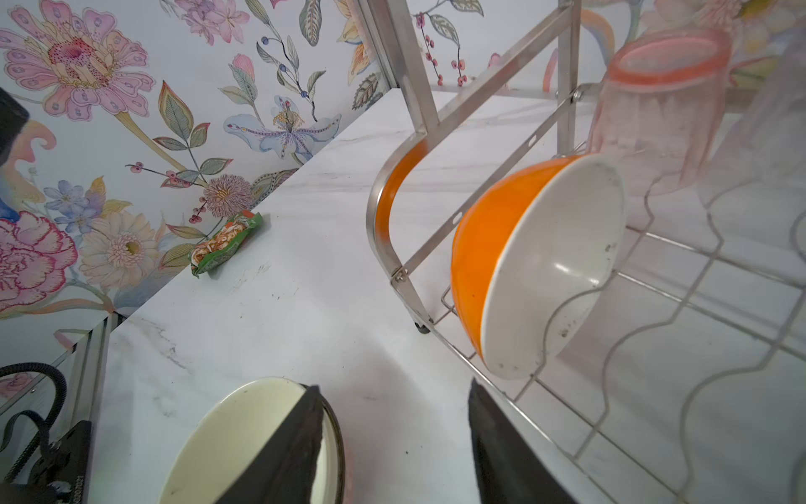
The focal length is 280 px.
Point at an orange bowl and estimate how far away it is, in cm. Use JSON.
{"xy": [505, 261], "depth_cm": 11.4}
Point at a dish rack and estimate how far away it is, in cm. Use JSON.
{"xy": [712, 454], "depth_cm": 15.6}
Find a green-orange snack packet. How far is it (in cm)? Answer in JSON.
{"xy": [214, 250], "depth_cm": 45.5}
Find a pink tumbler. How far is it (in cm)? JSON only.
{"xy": [661, 98], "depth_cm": 16.6}
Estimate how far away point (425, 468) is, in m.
0.20
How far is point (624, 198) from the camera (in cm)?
15.4
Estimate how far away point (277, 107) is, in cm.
57.4
